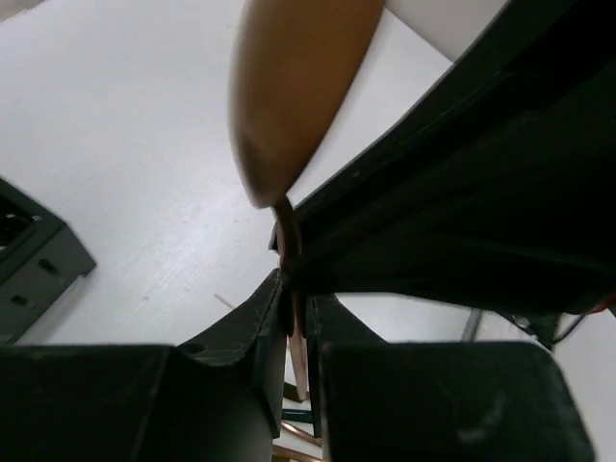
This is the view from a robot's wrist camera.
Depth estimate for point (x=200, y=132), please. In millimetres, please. 483 millimetres
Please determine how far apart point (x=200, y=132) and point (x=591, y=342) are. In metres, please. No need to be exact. 0.67 metres
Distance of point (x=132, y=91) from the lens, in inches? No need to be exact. 18 inches
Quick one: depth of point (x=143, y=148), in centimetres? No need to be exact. 45 centimetres
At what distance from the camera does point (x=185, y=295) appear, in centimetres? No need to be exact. 41 centimetres
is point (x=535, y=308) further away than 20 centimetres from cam no
